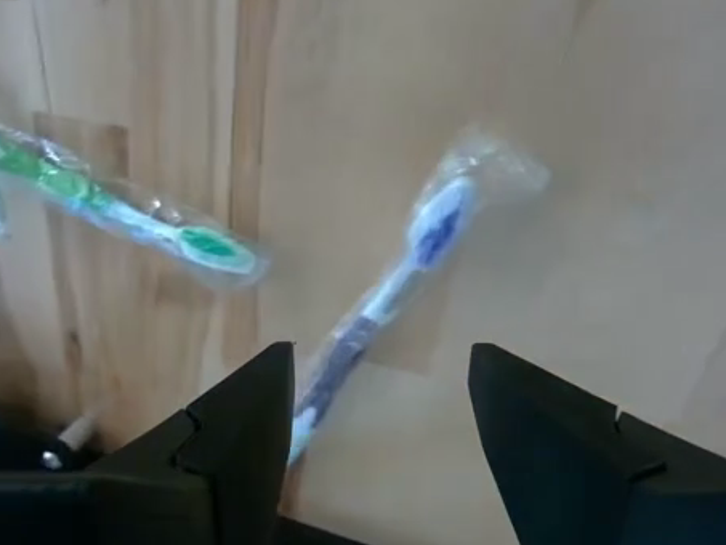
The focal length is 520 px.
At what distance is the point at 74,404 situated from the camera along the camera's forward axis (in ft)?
0.886

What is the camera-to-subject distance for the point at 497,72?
0.539ft

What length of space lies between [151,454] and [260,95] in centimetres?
15.0

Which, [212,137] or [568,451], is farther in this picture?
[212,137]

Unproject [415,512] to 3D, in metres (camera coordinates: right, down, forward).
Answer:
(0.025, 0.114, 0.246)

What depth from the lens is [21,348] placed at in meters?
0.262

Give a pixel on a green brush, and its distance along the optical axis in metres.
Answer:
[90,194], 0.212 metres

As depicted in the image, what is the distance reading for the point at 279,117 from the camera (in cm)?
18.4

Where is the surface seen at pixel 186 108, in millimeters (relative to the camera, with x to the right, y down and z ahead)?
(-66, -61, 190)

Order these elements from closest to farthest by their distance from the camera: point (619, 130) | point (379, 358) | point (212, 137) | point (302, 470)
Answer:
point (619, 130), point (212, 137), point (379, 358), point (302, 470)

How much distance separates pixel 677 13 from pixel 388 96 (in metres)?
0.084

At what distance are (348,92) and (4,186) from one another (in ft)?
0.537

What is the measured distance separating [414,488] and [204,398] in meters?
0.189

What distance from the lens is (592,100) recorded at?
16.2 cm

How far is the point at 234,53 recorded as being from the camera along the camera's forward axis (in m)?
0.178

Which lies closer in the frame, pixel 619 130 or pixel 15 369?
pixel 619 130

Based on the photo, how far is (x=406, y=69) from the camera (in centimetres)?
16.9

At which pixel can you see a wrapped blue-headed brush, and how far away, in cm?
[401, 282], 19.9 cm

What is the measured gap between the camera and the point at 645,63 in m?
0.155
